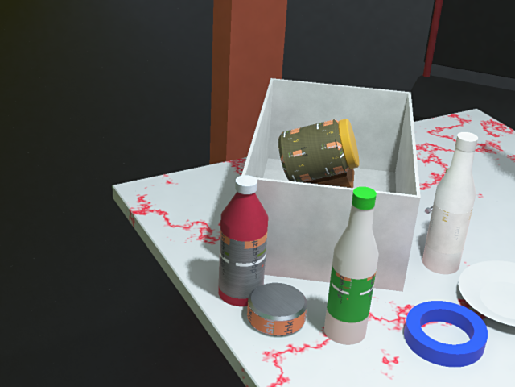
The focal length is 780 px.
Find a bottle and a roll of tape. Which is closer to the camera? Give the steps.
Bottle: at (451, 210), depth ≈ 119.4 cm
Roll of tape: at (442, 350), depth ≈ 106.5 cm
Compare the depths: 106.5 < 119.4
Answer: roll of tape
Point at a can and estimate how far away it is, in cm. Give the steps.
Location: (277, 309)
Endpoints: (248, 307), (306, 311)
Span in the image = √((306 - 248)² + (311 - 307)²) = 58 px
Physical span ≈ 8.2 cm
Distance from the camera = focal length · physical span / span in the image = 780 · 8.2 / 58 = 110.3 cm
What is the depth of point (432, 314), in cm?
114.3
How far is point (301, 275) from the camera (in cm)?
122.0
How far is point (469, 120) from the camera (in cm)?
175.8
